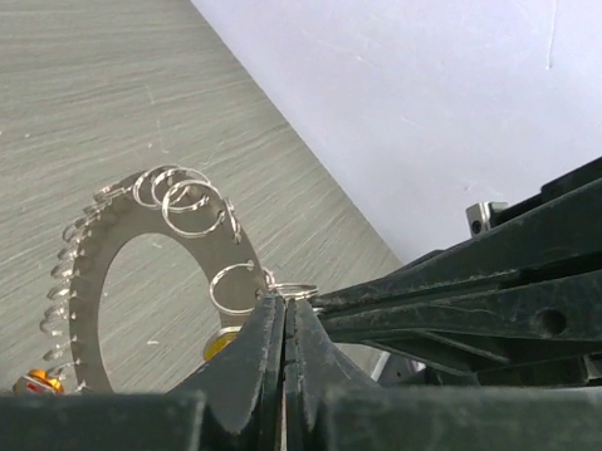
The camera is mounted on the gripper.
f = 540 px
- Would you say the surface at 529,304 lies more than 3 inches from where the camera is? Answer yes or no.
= Yes
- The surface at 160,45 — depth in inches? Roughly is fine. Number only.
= 26
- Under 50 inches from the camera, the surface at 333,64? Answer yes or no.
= Yes
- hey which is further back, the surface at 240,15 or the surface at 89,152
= surface at 240,15
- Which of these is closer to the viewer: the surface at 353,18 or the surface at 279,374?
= surface at 279,374
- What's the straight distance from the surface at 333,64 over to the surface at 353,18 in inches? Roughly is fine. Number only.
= 3
